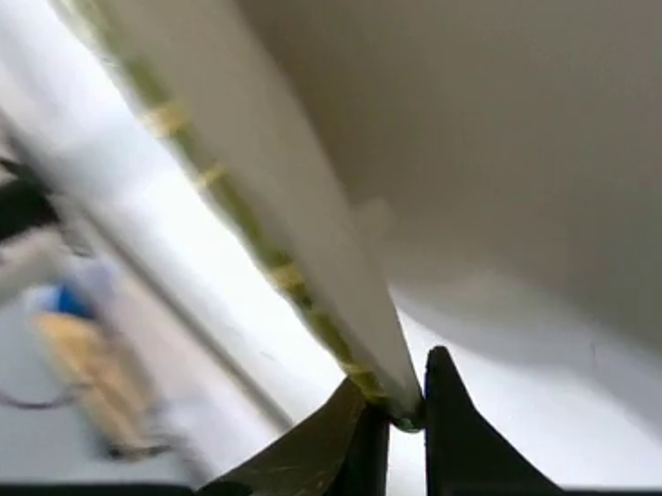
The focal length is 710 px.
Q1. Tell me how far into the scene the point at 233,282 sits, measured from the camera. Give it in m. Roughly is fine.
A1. 0.36 metres.

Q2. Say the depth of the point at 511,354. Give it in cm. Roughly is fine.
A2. 17 centimetres.

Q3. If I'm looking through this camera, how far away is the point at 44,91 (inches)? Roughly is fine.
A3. 20 inches.

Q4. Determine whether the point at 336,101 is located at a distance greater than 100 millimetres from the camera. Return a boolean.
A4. True

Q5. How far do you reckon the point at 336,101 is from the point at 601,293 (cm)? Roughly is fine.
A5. 8 centimetres.

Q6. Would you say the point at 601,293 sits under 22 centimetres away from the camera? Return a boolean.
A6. True

